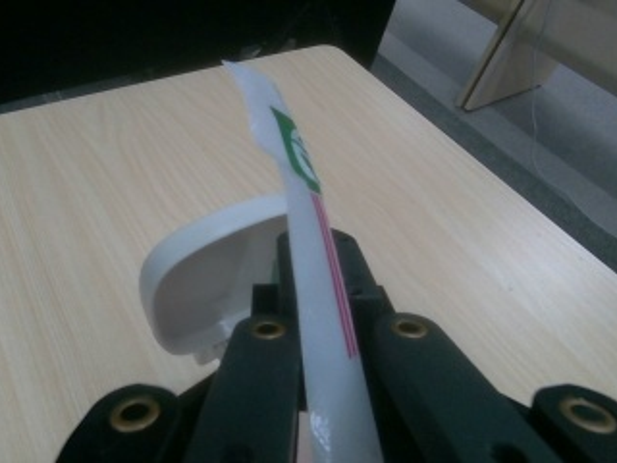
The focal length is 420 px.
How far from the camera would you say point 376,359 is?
0.07 metres

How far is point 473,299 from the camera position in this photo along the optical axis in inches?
14.57

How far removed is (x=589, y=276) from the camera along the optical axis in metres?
0.42

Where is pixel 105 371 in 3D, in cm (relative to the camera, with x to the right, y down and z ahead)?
(-13.7, 9.4, 26.9)

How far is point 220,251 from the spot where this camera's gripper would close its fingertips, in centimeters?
4.5

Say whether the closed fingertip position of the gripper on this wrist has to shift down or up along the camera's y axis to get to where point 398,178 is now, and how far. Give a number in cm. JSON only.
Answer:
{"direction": "up", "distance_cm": 6.4}

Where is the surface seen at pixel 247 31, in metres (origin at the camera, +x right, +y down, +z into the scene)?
(-0.133, -0.435, 0.903)

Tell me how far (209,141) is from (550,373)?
14.41 inches

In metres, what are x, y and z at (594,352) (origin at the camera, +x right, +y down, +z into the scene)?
(0.234, 0.099, 0.362)

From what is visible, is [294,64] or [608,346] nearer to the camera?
[608,346]

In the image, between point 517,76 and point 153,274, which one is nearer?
point 153,274

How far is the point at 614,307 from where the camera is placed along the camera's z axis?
39.9 centimetres

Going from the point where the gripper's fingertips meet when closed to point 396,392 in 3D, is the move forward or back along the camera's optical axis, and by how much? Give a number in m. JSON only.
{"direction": "back", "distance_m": 0.049}

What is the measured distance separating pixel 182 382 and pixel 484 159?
5.164 ft

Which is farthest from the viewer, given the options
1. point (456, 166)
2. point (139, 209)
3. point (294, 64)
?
point (294, 64)

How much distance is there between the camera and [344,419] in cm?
6.6

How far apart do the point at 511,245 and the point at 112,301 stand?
364mm

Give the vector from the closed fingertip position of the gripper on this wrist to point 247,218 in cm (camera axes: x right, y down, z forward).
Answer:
(-2.0, -1.3, 3.2)

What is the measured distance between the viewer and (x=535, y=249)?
424mm

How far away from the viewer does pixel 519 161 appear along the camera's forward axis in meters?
1.65

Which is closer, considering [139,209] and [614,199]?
[139,209]

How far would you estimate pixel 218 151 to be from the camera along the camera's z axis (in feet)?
1.38

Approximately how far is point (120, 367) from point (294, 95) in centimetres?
36.3

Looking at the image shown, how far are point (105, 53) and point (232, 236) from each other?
2.211ft

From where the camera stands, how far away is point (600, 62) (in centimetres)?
139.3

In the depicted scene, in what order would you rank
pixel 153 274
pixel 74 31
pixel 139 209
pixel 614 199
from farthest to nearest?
1. pixel 614 199
2. pixel 74 31
3. pixel 139 209
4. pixel 153 274
